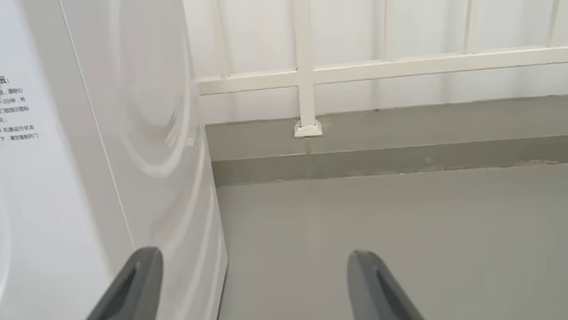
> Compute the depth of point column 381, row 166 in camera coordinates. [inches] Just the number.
40.5
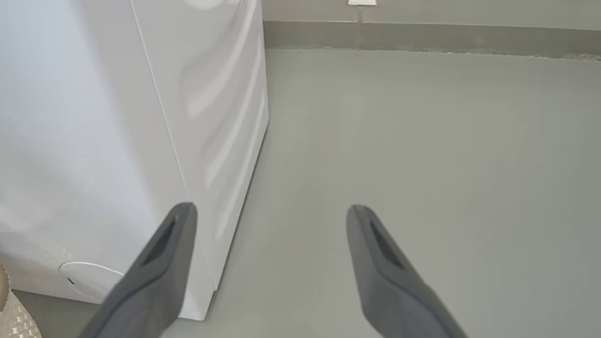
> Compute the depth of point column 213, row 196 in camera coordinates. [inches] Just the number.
16.1
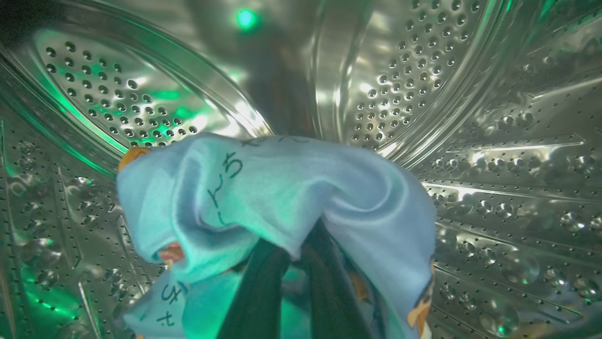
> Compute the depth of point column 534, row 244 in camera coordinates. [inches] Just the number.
5.7
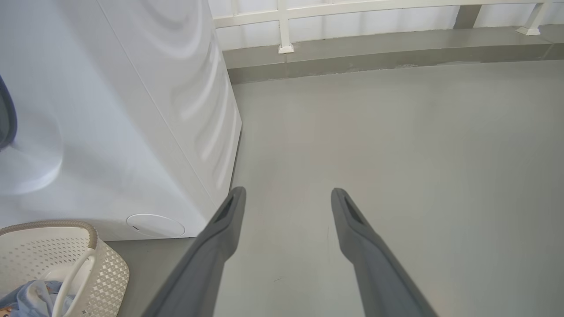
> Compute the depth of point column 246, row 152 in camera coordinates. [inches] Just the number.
24.1
